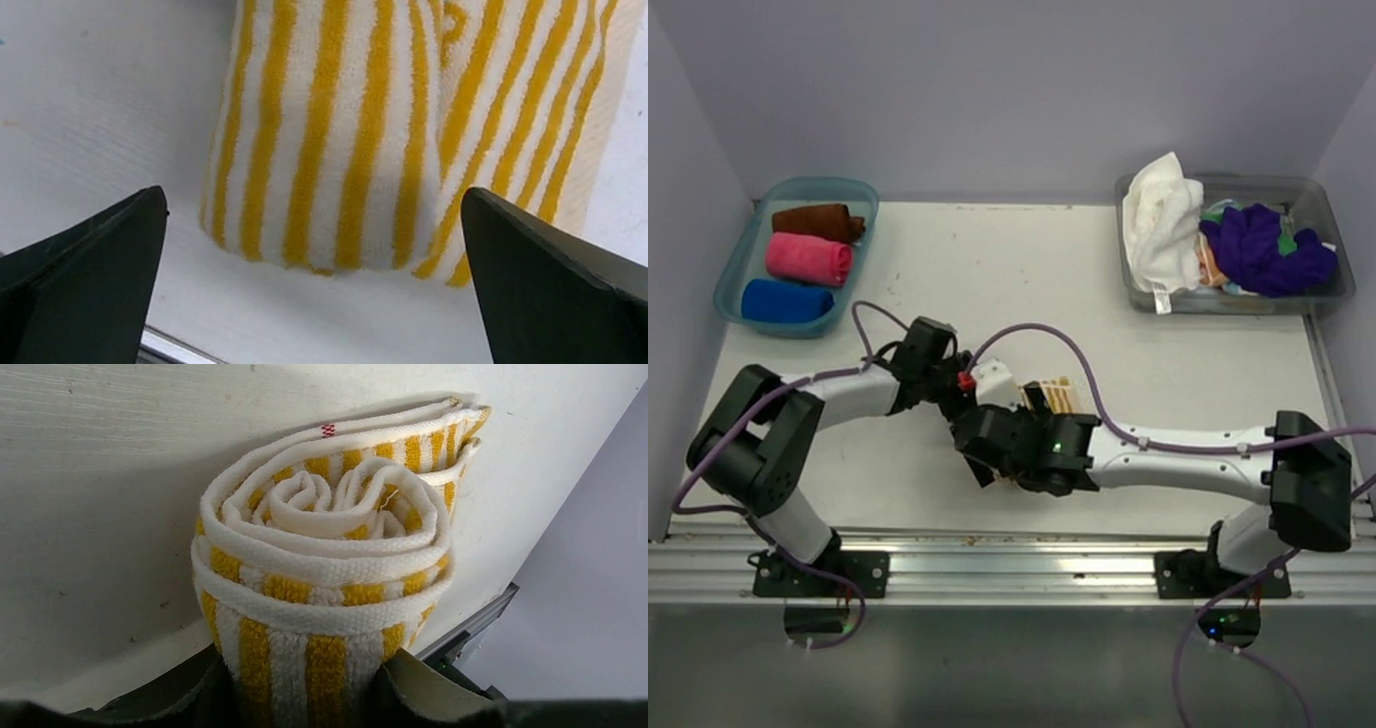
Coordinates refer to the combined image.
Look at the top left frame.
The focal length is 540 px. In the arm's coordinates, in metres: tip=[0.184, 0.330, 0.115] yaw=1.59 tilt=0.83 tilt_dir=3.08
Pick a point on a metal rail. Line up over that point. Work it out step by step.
Metal rail: pixel (173, 356)
Spot straight below the gripper: (309, 194)
Offset right in the image ≈ -0.059 m
Offset up in the image ≈ -0.094 m
Image right, in the arm's axes = (cos(yaw), sin(yaw)) = (cos(1.59), sin(1.59)) = (-0.019, 1.000)
Image up, in the arm's axes = (-sin(yaw), cos(yaw)) = (-1.000, -0.019)
Move = offset right × image right + offset up × image up = -0.059 × (-0.019, 1.000) + (-0.094) × (-1.000, -0.019) = (0.095, -0.057) m
New position = tip + move = (0.184, 0.330) + (0.095, -0.057) = (0.279, 0.273) m
Length of the move = √(0.095² + (-0.057)²) = 0.111 m
Lined up to begin with (within 0.02 m)? 0.111 ≥ 0.02, so no
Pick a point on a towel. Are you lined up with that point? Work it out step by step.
Towel: pixel (348, 102)
Spot straight below the gripper: (309, 194)
Offset right in the image ≈ 0.013 m
Offset up in the image ≈ 0.028 m
Image right, in the arm's axes = (cos(yaw), sin(yaw)) = (cos(1.59), sin(1.59)) = (-0.019, 1.000)
Image up, in the arm's axes = (-sin(yaw), cos(yaw)) = (-1.000, -0.019)
Move = offset right × image right + offset up × image up = 0.013 × (-0.019, 1.000) + 0.028 × (-1.000, -0.019) = (-0.028, 0.012) m
New position = tip + move = (0.184, 0.330) + (-0.028, 0.012) = (0.156, 0.342) m
Length of the move = √((-0.028)² + 0.012²) = 0.030 m
Lined up (within 0.02 m)? 0.030 ≥ 0.02, so no
